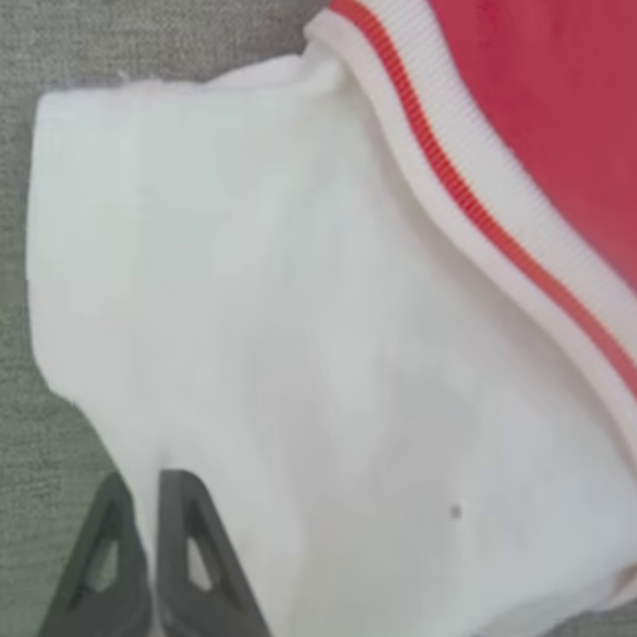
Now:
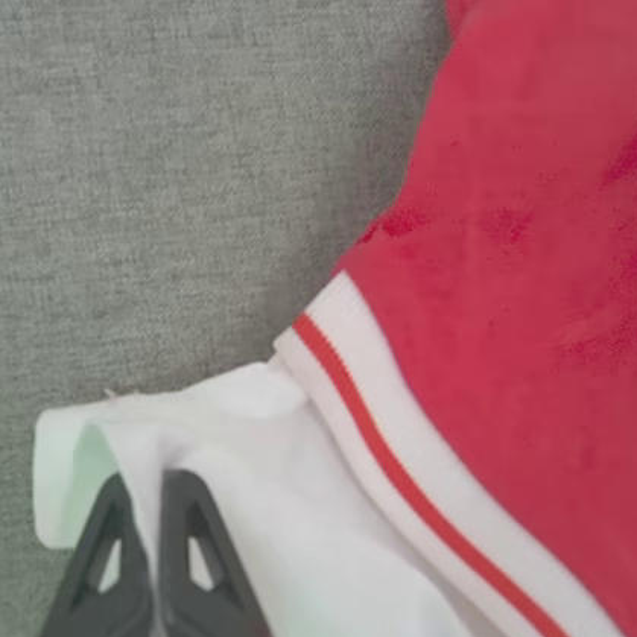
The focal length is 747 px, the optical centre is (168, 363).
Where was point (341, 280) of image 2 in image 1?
out of view
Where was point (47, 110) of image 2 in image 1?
out of view
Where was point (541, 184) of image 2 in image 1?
out of view
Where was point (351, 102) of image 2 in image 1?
out of view
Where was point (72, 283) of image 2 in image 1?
out of view
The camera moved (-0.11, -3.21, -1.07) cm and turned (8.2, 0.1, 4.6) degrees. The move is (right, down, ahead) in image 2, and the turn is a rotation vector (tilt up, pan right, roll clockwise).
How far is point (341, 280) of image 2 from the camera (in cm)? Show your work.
In image 1: out of view, so can't triangulate
Estimated depth ≈ 12.8 cm
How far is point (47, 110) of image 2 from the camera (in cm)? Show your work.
In image 1: out of view, so can't triangulate
Estimated depth ≈ 14.7 cm
